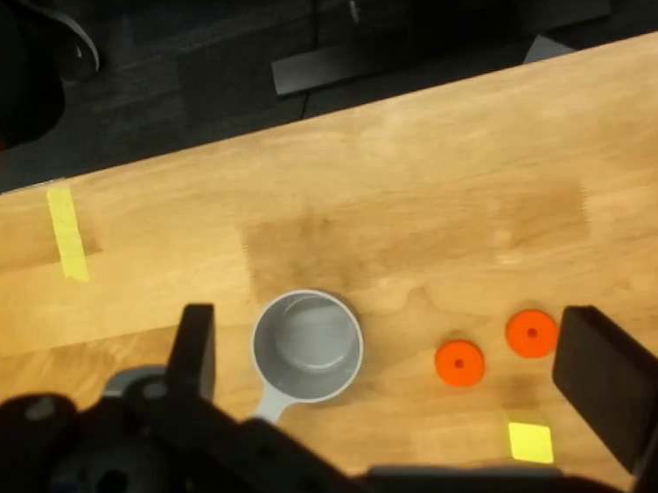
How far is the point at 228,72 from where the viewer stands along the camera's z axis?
129.1 centimetres

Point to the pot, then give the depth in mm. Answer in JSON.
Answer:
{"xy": [309, 345], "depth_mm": 543}

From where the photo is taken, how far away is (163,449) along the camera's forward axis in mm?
102

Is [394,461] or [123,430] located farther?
[394,461]

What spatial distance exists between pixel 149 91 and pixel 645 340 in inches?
42.67

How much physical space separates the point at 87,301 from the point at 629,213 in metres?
0.457

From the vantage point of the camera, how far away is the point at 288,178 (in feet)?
1.770

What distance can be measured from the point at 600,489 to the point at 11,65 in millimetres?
754

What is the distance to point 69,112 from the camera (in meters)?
1.340

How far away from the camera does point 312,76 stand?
122.4cm

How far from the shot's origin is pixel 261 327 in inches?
19.74

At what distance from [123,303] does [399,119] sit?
289mm

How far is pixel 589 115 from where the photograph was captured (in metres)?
0.508

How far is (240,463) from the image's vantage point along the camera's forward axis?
0.087m

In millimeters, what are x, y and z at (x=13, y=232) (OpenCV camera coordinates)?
(-295, -14, 576)

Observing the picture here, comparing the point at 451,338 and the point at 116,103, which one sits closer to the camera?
the point at 451,338

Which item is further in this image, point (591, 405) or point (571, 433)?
point (571, 433)

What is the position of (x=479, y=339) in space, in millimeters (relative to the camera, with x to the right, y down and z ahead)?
(119, 75, 528)
